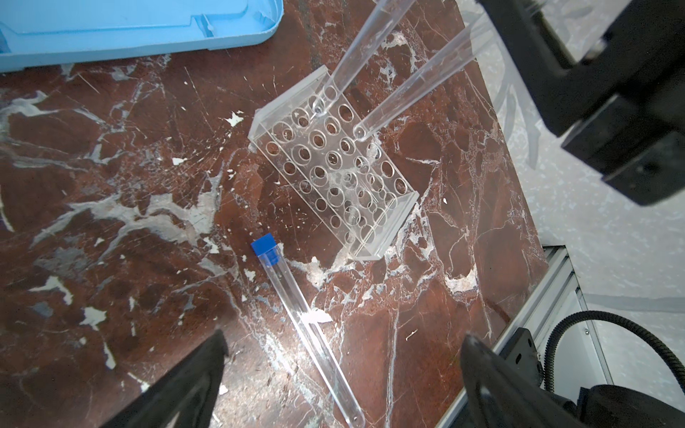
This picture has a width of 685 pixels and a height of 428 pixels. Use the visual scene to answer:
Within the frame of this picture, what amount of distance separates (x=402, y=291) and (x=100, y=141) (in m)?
0.254

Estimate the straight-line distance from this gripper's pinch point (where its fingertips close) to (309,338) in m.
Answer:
0.104

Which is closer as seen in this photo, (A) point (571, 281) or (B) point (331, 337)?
(B) point (331, 337)

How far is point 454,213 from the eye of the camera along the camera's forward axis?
11.83 inches

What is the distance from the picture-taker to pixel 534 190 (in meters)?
0.453

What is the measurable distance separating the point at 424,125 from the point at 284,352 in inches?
10.78

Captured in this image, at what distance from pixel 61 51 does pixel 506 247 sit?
0.469 meters

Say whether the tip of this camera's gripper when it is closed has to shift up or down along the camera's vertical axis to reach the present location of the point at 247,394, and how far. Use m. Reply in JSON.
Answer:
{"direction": "down", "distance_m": 0.063}

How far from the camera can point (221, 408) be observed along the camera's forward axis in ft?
0.501

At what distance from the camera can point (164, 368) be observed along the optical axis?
14.2cm

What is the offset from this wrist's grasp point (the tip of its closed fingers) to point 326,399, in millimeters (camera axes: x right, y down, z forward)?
(-10, 84, 92)

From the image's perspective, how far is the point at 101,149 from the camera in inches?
5.65

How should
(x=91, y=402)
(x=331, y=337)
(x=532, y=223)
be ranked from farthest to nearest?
(x=532, y=223) → (x=331, y=337) → (x=91, y=402)

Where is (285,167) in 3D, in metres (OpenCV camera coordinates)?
(-0.046, -0.035, 0.199)

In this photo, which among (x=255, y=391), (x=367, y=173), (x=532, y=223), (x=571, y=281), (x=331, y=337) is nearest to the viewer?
(x=255, y=391)

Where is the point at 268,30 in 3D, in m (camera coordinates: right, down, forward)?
(-0.059, -0.139, 0.195)

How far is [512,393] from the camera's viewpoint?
6.6 cm

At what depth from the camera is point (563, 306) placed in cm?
40.4

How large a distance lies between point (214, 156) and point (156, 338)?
4.49 inches

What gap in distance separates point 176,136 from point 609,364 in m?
0.747

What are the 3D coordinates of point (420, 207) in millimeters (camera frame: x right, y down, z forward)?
(90, -6, 272)

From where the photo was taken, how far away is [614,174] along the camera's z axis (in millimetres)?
75

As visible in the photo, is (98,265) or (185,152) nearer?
(98,265)

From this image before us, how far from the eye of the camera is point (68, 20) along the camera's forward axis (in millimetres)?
141

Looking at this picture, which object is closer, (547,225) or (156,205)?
(156,205)

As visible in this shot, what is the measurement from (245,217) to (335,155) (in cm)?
9.4

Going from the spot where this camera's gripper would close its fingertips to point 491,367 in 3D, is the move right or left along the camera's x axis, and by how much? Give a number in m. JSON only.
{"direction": "right", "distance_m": 0.048}
